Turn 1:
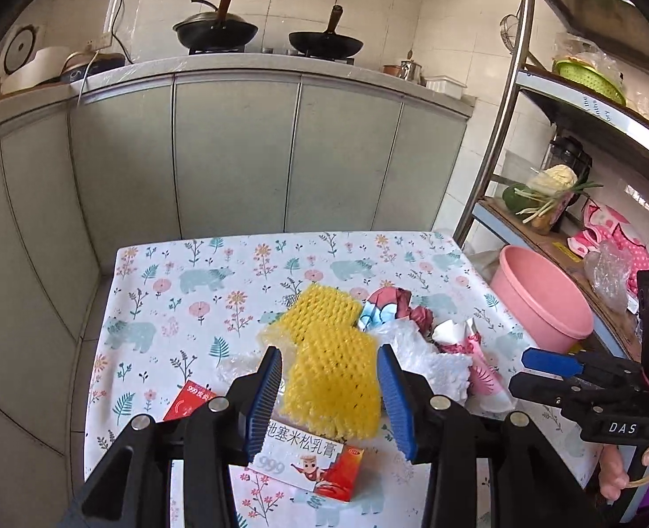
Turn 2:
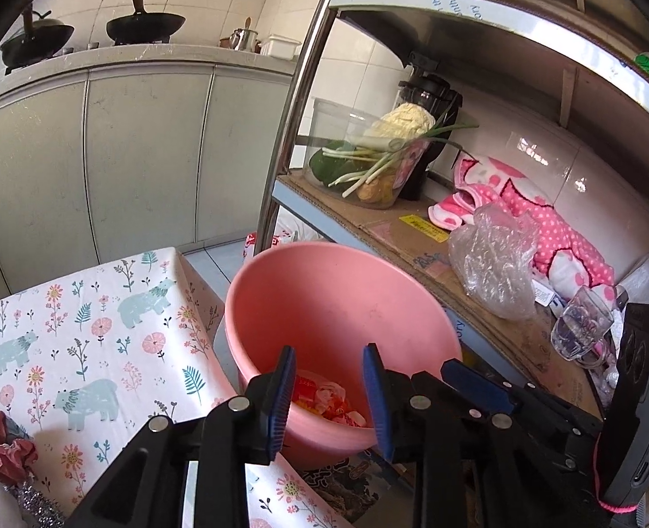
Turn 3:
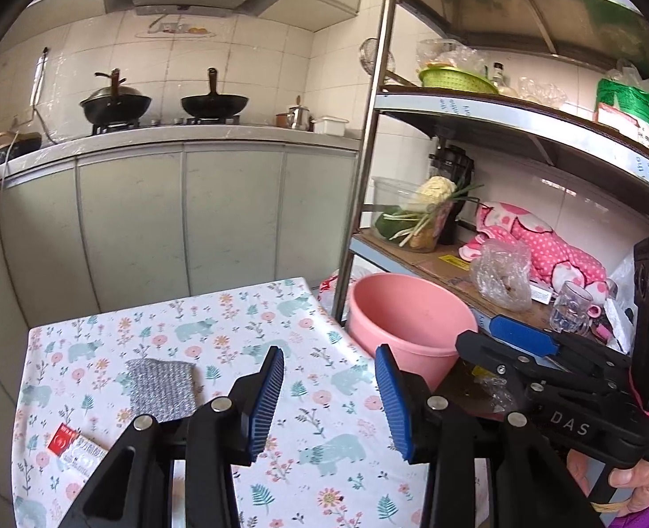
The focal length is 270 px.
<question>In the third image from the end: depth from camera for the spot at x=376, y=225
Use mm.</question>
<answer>roughly 1215 mm</answer>
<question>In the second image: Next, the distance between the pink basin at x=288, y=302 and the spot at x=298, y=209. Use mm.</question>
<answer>roughly 213 mm</answer>
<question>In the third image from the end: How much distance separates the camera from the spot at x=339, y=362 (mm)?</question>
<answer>roughly 161 mm</answer>
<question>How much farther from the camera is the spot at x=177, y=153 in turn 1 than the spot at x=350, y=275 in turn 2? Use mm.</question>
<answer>391 mm</answer>
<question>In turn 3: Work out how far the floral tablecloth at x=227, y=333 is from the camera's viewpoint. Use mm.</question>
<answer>roughly 363 mm</answer>
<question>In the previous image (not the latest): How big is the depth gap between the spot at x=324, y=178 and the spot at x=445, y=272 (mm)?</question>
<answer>roughly 101 mm</answer>
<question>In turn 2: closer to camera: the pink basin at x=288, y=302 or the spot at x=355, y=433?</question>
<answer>the spot at x=355, y=433</answer>
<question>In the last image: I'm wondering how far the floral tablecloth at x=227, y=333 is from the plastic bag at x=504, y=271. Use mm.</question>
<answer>roughly 533 mm</answer>
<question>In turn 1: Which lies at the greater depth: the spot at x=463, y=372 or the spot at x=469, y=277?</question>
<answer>the spot at x=469, y=277</answer>
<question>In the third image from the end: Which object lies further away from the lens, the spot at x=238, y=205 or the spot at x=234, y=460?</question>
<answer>the spot at x=238, y=205</answer>
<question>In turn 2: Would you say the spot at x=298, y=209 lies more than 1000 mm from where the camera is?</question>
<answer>no</answer>
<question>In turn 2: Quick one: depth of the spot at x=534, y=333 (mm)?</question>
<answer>roughly 288 mm</answer>
